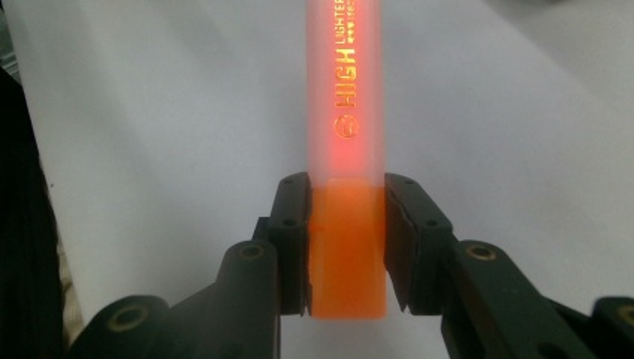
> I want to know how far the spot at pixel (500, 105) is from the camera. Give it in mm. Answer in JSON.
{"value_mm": 175}
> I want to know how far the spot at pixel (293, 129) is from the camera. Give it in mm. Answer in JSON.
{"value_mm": 179}
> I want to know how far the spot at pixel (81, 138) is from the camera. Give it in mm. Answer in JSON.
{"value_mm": 189}
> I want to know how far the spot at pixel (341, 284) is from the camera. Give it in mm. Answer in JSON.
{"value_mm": 80}
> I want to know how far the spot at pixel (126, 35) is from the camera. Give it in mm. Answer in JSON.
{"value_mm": 213}
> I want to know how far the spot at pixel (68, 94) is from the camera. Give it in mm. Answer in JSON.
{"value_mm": 200}
